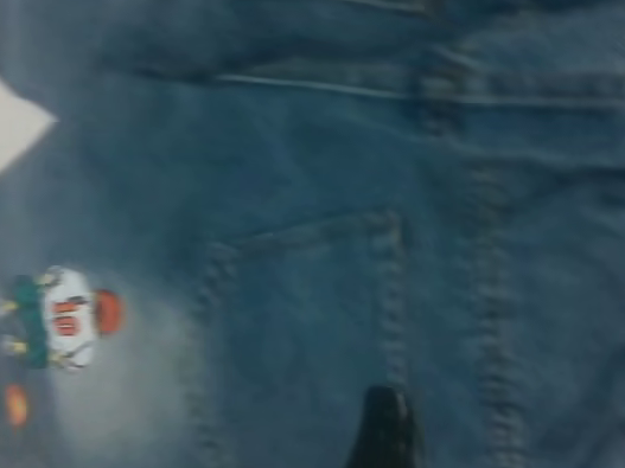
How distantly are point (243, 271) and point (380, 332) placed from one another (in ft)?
0.265

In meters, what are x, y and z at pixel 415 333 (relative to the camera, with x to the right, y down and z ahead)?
(0.040, 0.039, 0.278)

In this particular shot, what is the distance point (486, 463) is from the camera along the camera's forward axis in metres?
0.259

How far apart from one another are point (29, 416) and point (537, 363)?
0.353 m

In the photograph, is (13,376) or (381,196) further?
(13,376)

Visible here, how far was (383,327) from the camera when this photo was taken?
0.945 feet

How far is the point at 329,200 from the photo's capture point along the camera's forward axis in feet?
1.011

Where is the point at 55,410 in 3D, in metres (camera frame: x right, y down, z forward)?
(-0.159, 0.110, 0.451)

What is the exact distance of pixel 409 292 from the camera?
0.919 feet

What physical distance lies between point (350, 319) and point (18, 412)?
0.954 feet

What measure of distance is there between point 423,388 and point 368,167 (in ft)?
0.297

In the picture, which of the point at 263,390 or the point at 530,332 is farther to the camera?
the point at 263,390

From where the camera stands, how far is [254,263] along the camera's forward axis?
33.5 cm

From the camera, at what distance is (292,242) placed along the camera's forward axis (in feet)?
1.050

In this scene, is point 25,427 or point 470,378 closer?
point 470,378

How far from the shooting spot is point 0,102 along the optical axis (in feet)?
1.650

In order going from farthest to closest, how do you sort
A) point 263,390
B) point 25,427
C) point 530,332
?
point 25,427 → point 263,390 → point 530,332

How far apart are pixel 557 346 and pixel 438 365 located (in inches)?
1.86

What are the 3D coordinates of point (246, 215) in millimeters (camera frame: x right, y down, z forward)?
(-31, -9, 340)

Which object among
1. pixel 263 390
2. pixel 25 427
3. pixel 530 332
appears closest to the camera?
pixel 530 332

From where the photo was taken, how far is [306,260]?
1.029 ft

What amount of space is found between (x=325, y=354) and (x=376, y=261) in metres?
0.049

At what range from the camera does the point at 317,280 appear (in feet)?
1.016
